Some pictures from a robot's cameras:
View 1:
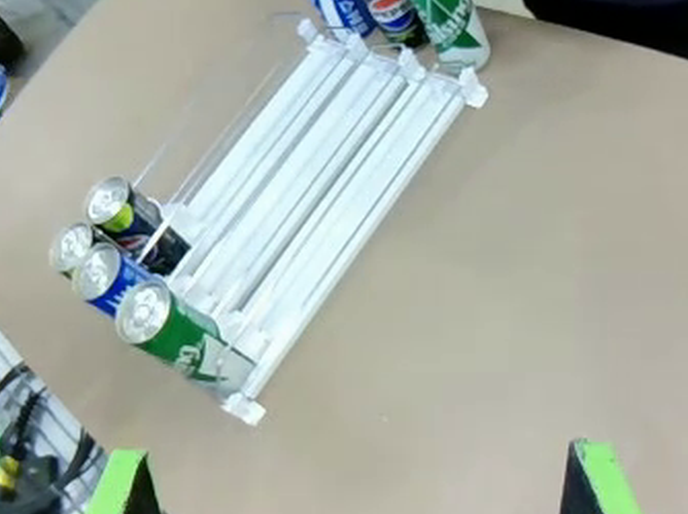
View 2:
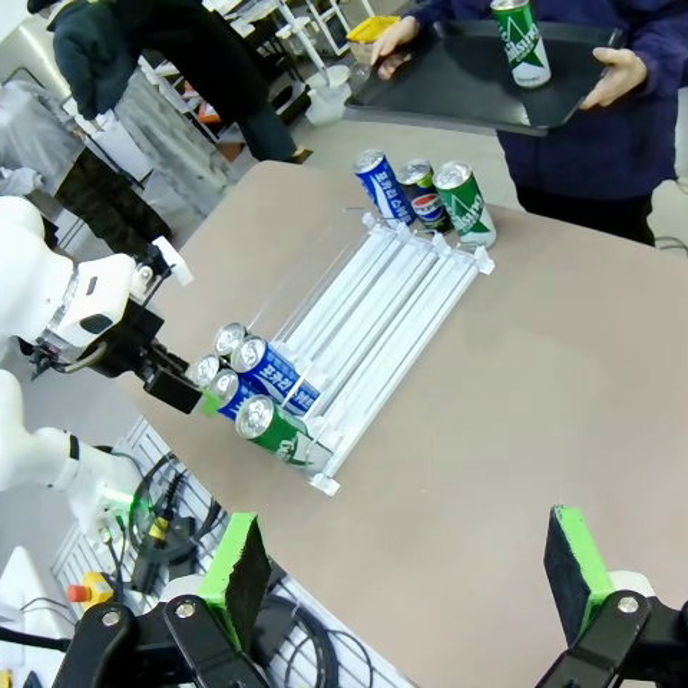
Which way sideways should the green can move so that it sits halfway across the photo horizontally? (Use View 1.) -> Right
